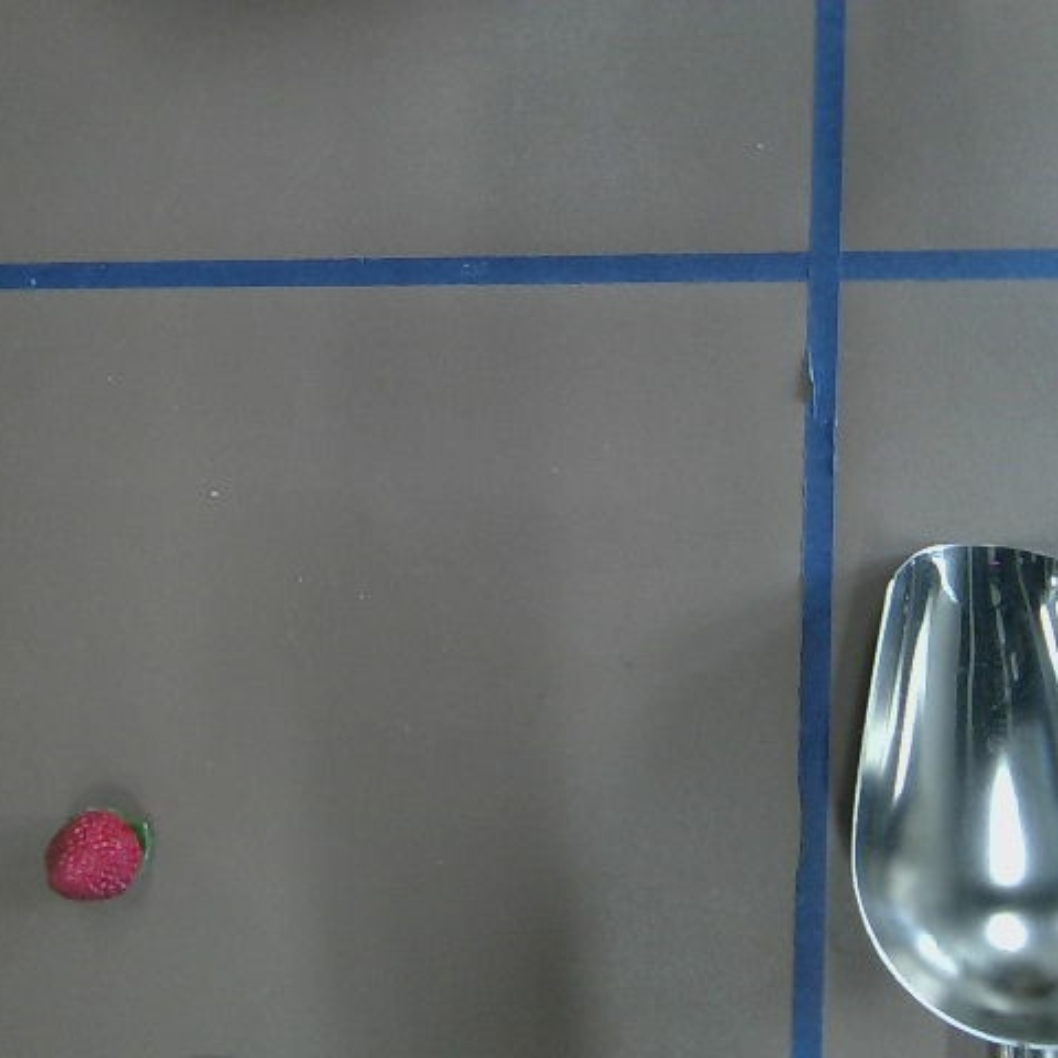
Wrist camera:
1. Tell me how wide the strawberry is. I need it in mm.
31
